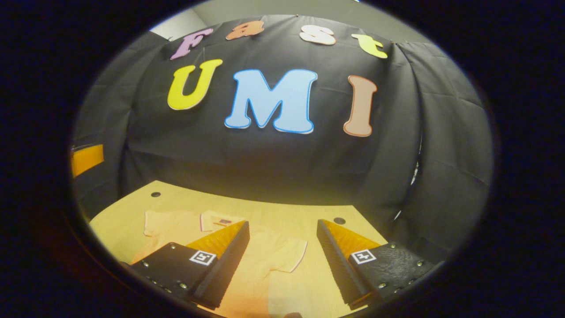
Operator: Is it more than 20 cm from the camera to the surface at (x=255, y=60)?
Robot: yes
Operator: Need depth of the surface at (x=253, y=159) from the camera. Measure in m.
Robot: 0.505 m
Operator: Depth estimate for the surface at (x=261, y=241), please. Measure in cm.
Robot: 37.6 cm
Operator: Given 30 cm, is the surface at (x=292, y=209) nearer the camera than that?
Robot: no
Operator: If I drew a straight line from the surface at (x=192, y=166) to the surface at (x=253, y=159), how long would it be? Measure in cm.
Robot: 29.3 cm
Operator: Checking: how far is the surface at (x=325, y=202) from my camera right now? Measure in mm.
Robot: 586 mm
